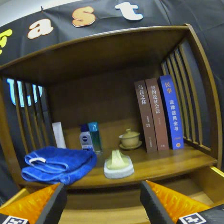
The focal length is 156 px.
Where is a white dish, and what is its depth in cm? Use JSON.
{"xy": [118, 165], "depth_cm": 35.6}
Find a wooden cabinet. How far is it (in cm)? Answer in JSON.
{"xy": [105, 54], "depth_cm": 42.2}
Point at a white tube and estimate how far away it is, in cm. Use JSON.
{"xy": [58, 135], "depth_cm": 61.4}
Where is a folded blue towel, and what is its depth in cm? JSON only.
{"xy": [57, 164], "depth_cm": 38.4}
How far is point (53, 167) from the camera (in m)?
0.382
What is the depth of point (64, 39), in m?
1.010
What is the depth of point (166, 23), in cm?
95.2
